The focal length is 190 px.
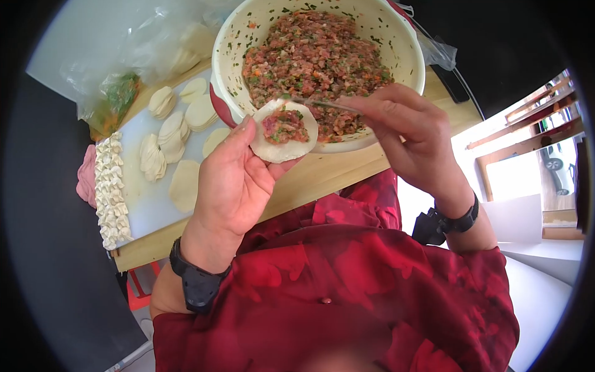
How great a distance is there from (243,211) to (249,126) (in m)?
0.083

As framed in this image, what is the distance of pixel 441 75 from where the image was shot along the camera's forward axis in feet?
1.063

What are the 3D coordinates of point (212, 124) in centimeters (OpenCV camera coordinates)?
(-16.4, -11.9, 33.7)

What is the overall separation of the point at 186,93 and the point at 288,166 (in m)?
0.326

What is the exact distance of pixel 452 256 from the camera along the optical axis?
0.556 ft

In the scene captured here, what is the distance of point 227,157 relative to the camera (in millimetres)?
161

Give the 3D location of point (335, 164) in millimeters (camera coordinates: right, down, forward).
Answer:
(66, -36, 325)

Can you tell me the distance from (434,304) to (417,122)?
0.567ft

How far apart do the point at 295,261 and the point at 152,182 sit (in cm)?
33.6

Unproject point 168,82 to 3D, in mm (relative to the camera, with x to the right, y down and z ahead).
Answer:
(-348, -279, 375)

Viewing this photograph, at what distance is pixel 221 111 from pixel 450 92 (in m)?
0.502

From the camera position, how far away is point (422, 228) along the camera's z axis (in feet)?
0.678

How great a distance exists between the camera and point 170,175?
1.065 ft

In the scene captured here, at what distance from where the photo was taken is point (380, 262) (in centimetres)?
18.4

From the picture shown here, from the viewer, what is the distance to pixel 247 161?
0.200 metres

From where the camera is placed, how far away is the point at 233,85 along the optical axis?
0.253 metres

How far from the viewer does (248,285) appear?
195 mm
